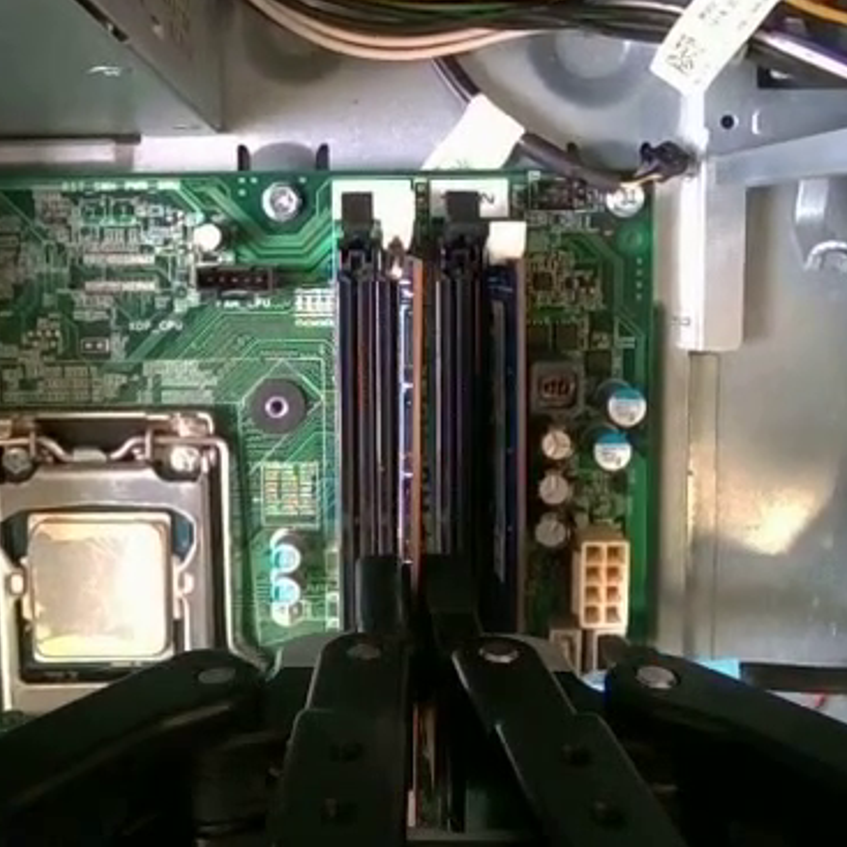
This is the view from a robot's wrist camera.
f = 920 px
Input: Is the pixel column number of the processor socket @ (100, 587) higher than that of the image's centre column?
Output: no
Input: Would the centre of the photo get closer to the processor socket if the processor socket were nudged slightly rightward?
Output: yes
